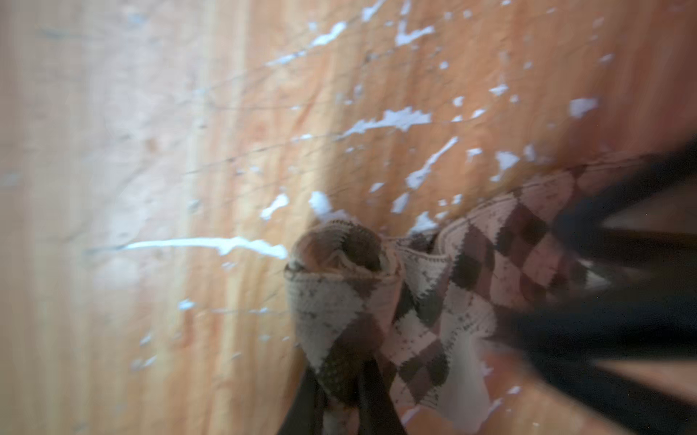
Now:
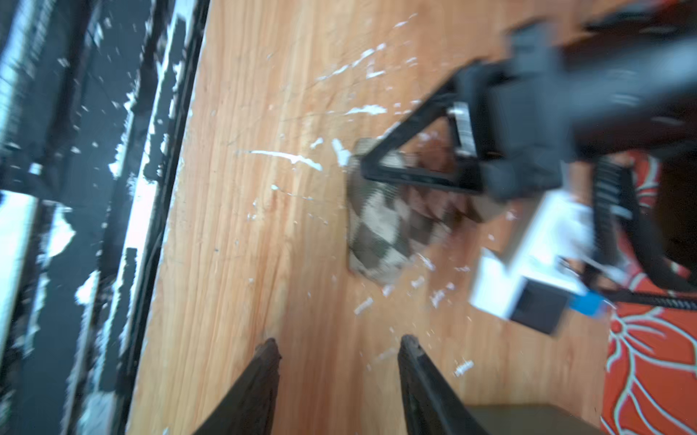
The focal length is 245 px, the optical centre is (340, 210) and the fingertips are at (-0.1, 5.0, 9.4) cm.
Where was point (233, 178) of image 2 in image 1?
[91, 303]
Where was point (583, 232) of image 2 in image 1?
out of view
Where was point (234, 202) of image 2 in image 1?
[102, 344]
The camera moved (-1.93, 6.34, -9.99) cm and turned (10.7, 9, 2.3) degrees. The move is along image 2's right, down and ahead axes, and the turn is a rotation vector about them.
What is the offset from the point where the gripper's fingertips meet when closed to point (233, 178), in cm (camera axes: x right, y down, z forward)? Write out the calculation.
Same point in image 1: (91, 303)
Lens distortion: small
Corrected for the turn = (91, 303) rotated by (-10.7, -9, -2.3) degrees = (-36, 404)
Parallax in x = -36 - 233 = -269 px
Pixels from centre = -36 - 340 = -376 px
Depth = (focal length × move right - pixels from centre × move ahead) / parallax = (245 × (-1.93) - (-376) × (-9.99)) / (-269) = (-472.85 - 3756.24) / (-269) = -4229.09 / (-269) = 15.7 cm
Right of the camera = (x - centre x) × depth / focal length = (233 - 340) × 15.7 / 245 = -6.9 cm
Down from the camera = (y - centre y) × depth / focal length = (178 - 210) × 15.7 / 245 = -2.1 cm
Offset = (right, down, depth) - fingertips = (-6.9, -2.1, 15.7) - (-0.1, 5.0, 9.4) = (-6.8, -7.1, 6.3) cm
Would the fingertips close on that exact spot? no
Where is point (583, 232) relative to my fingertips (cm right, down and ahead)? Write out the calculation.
Same point in image 1: out of view, so can't triangulate
Depth ≈ 12.4 cm
Right of the camera = (x - centre x) × depth / focal length = (583 - 340) × 12.4 / 245 = 12.3 cm
Down from the camera = (y - centre y) × depth / focal length = (232 - 210) × 12.4 / 245 = 1.1 cm
Offset = (right, down, depth) - fingertips = (12.3, 1.1, 12.4) - (-0.1, 5.0, 9.4) = (12.4, -3.9, 3.0) cm
Would the fingertips close on that exact spot? no
